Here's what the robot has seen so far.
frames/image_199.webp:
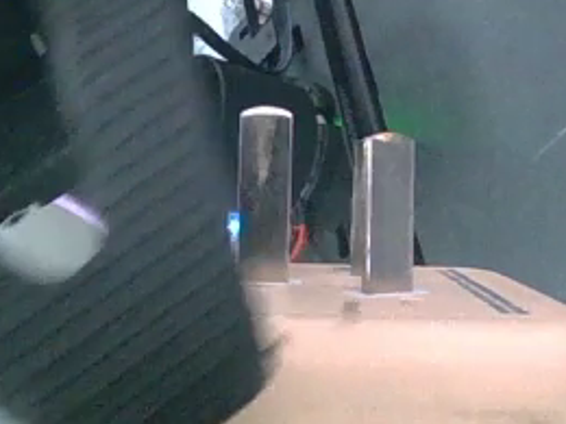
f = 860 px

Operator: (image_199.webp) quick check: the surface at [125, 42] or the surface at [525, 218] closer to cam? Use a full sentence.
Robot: Checking the surface at [125, 42] against the surface at [525, 218], the one with less depth is the surface at [125, 42].
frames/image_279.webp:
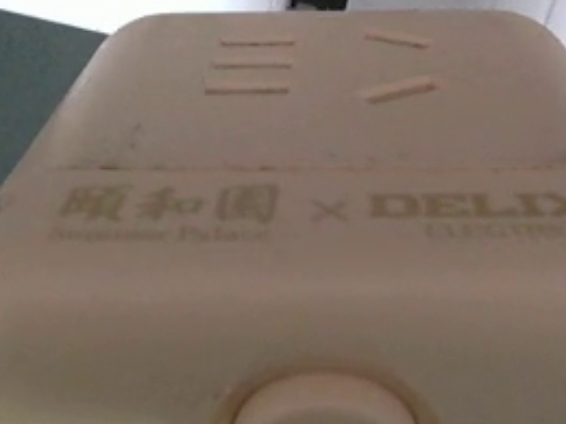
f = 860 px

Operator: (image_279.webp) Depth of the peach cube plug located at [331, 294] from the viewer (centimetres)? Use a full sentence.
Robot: The camera sees the peach cube plug located at [331, 294] at a depth of 5.6 cm.
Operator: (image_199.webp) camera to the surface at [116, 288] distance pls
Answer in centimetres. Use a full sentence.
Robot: From the lens, the surface at [116, 288] is about 6.5 cm away.
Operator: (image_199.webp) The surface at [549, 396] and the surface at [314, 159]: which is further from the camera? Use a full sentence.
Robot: Of the surface at [549, 396] and the surface at [314, 159], the more distant from the viewpoint is the surface at [314, 159].
